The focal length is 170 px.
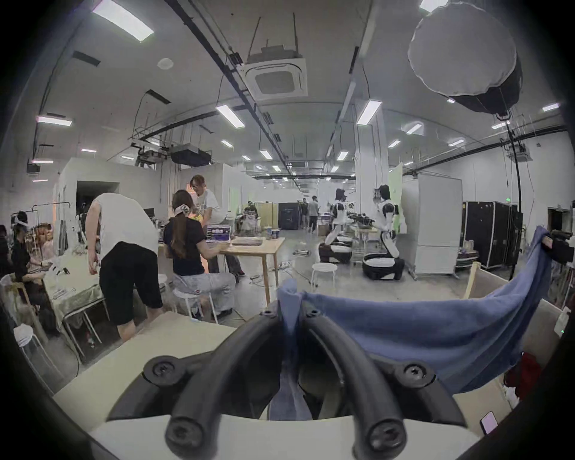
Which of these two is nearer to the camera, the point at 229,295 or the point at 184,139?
the point at 229,295

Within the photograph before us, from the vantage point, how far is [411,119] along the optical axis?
14.882 ft

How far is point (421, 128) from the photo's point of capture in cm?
475.8

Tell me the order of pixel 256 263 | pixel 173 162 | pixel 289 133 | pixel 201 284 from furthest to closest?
pixel 289 133
pixel 173 162
pixel 256 263
pixel 201 284

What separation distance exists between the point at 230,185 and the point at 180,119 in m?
3.395

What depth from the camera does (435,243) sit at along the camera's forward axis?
219.4 cm

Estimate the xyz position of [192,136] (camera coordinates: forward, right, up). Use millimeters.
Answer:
(6036, -4203, 4153)

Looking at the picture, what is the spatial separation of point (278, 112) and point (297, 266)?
18.832ft

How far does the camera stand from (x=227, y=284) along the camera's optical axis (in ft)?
4.849

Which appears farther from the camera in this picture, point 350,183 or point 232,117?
point 350,183

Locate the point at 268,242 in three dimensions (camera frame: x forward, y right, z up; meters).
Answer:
(1.918, -0.223, -0.137)

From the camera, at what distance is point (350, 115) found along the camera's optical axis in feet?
16.660

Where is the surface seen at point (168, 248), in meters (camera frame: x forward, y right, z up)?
(1.197, -0.995, -0.146)

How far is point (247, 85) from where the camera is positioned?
210.6 centimetres

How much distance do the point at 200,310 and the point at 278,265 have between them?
6.140 ft

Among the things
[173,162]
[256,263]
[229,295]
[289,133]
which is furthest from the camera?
[289,133]

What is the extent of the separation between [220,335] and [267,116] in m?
7.211

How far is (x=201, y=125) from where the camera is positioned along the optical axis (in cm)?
587.3

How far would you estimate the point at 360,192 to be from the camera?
5.165 meters

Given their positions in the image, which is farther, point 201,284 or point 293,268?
point 293,268

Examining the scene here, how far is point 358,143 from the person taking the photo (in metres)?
4.983

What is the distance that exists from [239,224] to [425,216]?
5.859 meters

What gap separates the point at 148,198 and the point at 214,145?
3.872m
